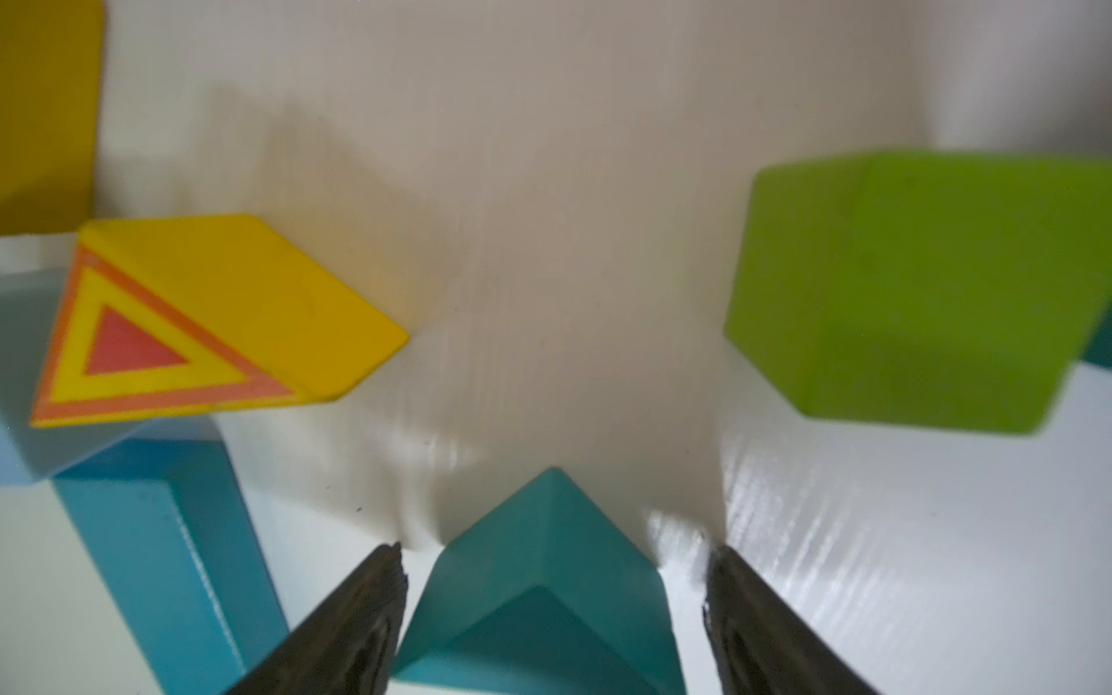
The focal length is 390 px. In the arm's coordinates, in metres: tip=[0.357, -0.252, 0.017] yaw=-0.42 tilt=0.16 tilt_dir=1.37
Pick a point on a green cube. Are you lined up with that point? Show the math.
Green cube: at (915, 288)
Spot straight below the gripper: (556, 565)
Error right in the picture: about 0.042 m
Error up in the picture: about 0.069 m
Picture right, in the arm's axes = (cos(yaw), sin(yaw)) = (cos(-0.42), sin(-0.42)) = (0.913, -0.408)
Picture up, in the arm's axes = (-sin(yaw), cos(yaw)) = (0.408, 0.913)
Move = error right * picture right + error up * picture up = 0.042 * (0.913, -0.408) + 0.069 * (0.408, 0.913) = (0.066, 0.046) m
New position = tip + move = (0.357, -0.252) + (0.066, 0.046) = (0.423, -0.206) m
Length of the move = sqrt(0.066^2 + 0.046^2) = 0.080 m
Lined up (within 0.02 m)? 0.080 >= 0.02, so no
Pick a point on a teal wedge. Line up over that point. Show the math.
Teal wedge: at (540, 578)
Spot straight below the gripper: (556, 565)
Error right in the picture: about -0.002 m
Error up in the picture: about 0.021 m (as if seen from straight overhead; perspective puts the point's pixel below the landing spot)
Picture right, in the arm's axes = (cos(yaw), sin(yaw)) = (cos(-0.42), sin(-0.42)) = (0.913, -0.408)
Picture up, in the arm's axes = (-sin(yaw), cos(yaw)) = (0.408, 0.913)
Move = error right * picture right + error up * picture up = -0.002 * (0.913, -0.408) + 0.021 * (0.408, 0.913) = (0.007, 0.020) m
New position = tip + move = (0.357, -0.252) + (0.007, 0.020) = (0.364, -0.232) m
Length of the move = sqrt(0.007^2 + 0.020^2) = 0.021 m
Lined up already (within 0.02 m)? 0.021 >= 0.02, so no
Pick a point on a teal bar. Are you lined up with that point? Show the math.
Teal bar: at (163, 540)
Spot straight below the gripper: (556, 565)
Error right in the picture: about -0.088 m
Error up in the picture: about 0.011 m
Picture right, in the arm's axes = (cos(yaw), sin(yaw)) = (cos(-0.42), sin(-0.42)) = (0.913, -0.408)
Picture up, in the arm's axes = (-sin(yaw), cos(yaw)) = (0.408, 0.913)
Move = error right * picture right + error up * picture up = -0.088 * (0.913, -0.408) + 0.011 * (0.408, 0.913) = (-0.076, 0.046) m
New position = tip + move = (0.357, -0.252) + (-0.076, 0.046) = (0.281, -0.206) m
Length of the move = sqrt((-0.076)^2 + 0.046^2) = 0.089 m
Lined up (within 0.02 m)? 0.089 >= 0.02, so no
